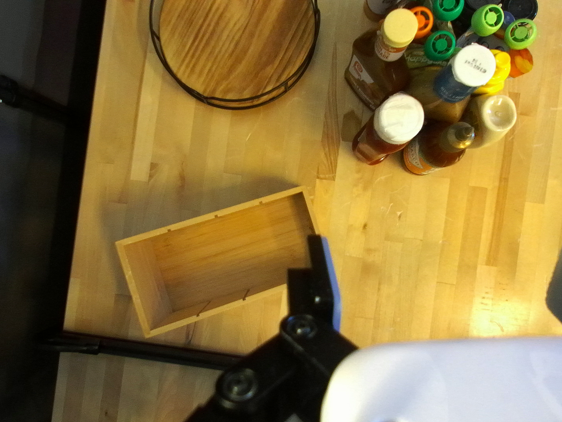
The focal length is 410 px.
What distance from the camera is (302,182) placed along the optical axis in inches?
24.39

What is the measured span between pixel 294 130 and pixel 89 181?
323 millimetres

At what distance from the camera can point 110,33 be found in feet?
2.063

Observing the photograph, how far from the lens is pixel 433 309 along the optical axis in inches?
24.06

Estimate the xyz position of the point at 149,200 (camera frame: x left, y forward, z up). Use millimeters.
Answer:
(201, 623, 16)

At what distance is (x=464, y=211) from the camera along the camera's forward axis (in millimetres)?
614

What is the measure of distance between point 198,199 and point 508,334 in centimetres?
50.5

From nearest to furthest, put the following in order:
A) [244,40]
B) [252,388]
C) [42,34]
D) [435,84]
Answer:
1. [252,388]
2. [435,84]
3. [244,40]
4. [42,34]

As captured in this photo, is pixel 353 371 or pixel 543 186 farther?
pixel 543 186

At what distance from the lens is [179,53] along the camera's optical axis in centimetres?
60.2

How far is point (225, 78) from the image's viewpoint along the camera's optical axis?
60.1cm

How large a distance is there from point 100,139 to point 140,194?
105mm

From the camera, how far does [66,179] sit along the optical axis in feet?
2.649

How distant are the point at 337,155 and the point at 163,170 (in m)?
0.264

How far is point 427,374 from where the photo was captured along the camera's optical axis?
0.242 feet

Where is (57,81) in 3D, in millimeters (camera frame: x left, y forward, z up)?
(431, 785, 250)

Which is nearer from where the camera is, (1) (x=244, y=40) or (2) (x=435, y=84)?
(2) (x=435, y=84)

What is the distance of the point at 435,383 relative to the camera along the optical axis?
0.072 metres

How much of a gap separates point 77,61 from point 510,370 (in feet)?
3.027

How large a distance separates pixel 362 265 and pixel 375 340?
4.45 inches

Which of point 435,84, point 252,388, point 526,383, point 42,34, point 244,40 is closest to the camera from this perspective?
point 526,383

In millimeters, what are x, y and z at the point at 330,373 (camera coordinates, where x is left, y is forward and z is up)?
(-11, 88, -35)

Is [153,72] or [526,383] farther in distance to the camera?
[153,72]
